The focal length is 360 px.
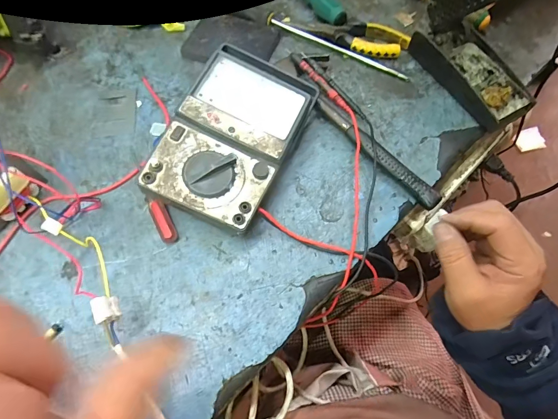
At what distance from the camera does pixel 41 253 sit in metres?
0.36

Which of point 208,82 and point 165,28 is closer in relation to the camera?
point 208,82

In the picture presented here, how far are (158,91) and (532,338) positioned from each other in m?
0.46

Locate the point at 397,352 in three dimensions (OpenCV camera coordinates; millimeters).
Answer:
(185, 222, 536)

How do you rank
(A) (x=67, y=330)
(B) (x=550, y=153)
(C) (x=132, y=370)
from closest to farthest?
(C) (x=132, y=370) < (A) (x=67, y=330) < (B) (x=550, y=153)

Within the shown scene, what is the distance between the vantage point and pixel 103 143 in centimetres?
41.4

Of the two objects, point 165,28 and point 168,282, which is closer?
point 168,282

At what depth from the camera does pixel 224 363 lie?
1.021 ft

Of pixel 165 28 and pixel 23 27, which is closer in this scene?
pixel 23 27

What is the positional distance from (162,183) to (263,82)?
0.492 feet

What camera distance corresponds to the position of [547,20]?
0.50 metres

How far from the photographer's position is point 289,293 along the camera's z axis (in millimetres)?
338

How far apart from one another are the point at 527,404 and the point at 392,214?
20.7 cm

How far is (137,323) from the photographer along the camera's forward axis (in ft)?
1.08

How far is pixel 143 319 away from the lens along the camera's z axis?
0.33 m

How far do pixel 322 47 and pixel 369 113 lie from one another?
11.9 centimetres

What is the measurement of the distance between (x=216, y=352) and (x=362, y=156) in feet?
0.81

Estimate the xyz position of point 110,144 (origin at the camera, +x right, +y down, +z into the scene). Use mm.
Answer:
(-186, -72, 413)

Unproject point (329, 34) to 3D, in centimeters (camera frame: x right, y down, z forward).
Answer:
(6.8, -23.1, 46.6)

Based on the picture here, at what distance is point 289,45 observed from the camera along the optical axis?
0.47 metres

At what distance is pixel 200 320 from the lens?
0.33m

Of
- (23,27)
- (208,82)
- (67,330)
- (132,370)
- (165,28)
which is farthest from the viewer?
(165,28)

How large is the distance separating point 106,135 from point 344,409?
15.27 inches
